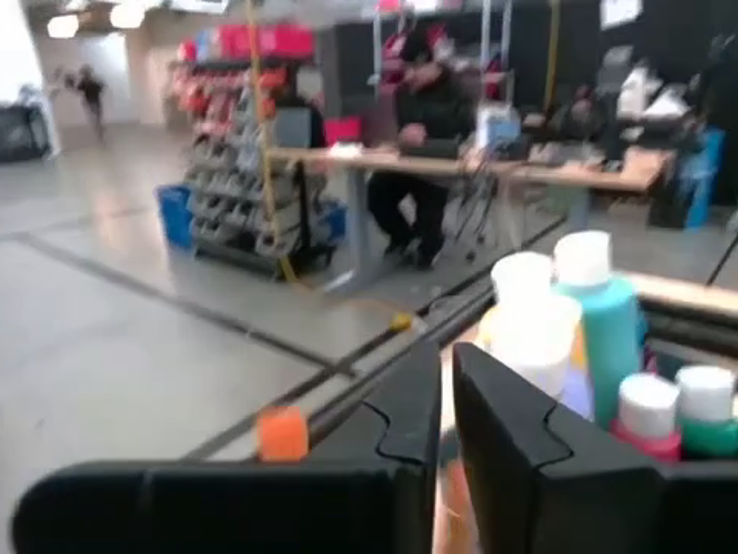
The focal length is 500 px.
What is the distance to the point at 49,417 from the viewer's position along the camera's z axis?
6.048 feet

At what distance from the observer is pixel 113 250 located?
3633mm

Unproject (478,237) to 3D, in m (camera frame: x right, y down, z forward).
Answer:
(0.674, -0.239, 3.002)

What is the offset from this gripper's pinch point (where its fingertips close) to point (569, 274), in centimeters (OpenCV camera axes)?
(9.1, -2.1, 15.3)

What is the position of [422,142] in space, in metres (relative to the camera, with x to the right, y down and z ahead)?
(0.235, -0.586, 2.165)

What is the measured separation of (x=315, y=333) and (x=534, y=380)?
7.316ft

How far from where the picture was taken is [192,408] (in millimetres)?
1856

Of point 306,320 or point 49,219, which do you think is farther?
point 49,219

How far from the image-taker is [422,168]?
2.03m

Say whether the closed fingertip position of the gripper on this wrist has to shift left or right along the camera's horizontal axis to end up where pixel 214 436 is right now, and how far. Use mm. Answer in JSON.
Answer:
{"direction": "left", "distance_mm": 533}

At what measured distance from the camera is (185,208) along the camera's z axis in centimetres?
344.4

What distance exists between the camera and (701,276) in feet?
8.71

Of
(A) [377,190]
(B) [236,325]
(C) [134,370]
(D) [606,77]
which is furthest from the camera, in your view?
(D) [606,77]

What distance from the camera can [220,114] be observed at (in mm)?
2977

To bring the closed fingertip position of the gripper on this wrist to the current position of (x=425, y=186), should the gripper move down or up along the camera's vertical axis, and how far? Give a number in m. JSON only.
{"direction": "up", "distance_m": 0.505}

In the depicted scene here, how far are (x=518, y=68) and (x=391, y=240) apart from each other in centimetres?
228.8

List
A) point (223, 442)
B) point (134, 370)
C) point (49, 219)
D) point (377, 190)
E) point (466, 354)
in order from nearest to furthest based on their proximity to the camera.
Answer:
point (466, 354)
point (223, 442)
point (134, 370)
point (377, 190)
point (49, 219)

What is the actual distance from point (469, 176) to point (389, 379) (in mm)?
1995

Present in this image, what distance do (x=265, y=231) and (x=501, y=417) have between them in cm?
287.3

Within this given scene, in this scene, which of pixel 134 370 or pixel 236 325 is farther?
pixel 236 325

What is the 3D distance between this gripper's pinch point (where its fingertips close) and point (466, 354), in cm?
1.4

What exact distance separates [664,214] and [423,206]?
1264mm

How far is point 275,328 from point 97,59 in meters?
4.29

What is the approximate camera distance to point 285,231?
2.91m

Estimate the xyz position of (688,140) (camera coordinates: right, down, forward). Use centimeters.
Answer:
(110.3, -47.1, 164.0)

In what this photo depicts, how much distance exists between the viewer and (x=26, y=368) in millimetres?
2170

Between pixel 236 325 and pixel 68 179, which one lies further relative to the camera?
pixel 68 179
